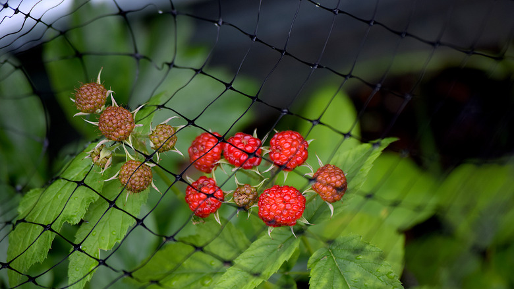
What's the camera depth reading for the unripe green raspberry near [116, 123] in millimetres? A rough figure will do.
167
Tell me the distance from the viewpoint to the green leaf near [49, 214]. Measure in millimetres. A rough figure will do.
181
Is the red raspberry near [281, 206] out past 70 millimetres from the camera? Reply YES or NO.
YES.
